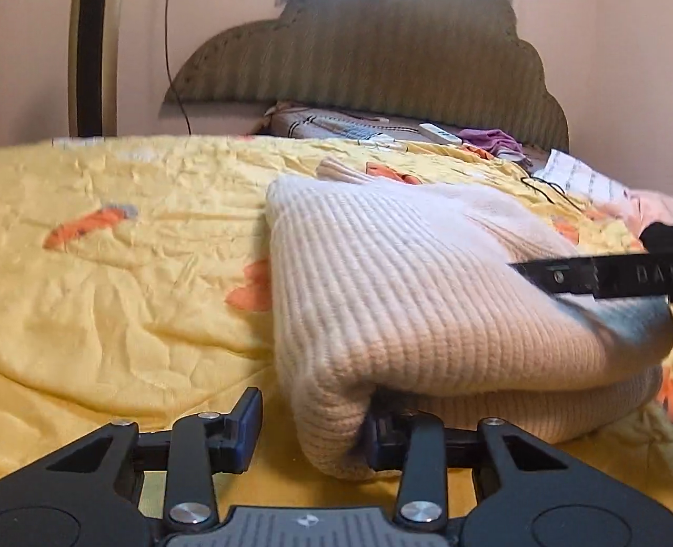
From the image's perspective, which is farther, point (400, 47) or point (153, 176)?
point (400, 47)

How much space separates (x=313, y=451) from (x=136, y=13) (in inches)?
59.11

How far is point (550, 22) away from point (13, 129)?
8.410 ft

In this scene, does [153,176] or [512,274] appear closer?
[512,274]

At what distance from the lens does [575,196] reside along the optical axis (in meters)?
0.793

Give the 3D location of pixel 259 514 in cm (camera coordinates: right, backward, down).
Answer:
(-1.3, -5.7, 4.1)

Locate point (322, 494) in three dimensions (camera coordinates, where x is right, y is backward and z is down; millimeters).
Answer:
(-4, -130, 81)

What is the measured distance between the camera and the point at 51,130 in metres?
1.110

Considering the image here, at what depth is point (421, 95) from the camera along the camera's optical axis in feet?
5.124

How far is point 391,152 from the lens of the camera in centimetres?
73.4

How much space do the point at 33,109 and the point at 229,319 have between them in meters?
1.482

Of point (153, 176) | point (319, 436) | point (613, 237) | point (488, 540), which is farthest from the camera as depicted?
point (613, 237)

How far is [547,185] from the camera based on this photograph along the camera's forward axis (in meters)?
0.740

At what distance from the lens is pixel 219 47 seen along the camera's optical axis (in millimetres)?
1194

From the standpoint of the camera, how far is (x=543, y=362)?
0.384 ft

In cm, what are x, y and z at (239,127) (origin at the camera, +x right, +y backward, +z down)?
(-35.5, -138.1, -55.4)

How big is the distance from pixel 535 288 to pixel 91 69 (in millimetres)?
1023

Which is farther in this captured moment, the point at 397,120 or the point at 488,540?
the point at 397,120

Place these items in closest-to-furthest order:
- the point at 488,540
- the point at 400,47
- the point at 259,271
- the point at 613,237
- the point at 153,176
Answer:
the point at 488,540
the point at 259,271
the point at 153,176
the point at 613,237
the point at 400,47

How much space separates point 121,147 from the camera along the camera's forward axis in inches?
21.02

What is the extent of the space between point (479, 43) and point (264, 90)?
1013 mm

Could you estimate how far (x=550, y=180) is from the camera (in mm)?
908

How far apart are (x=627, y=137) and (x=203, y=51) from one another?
220.0cm
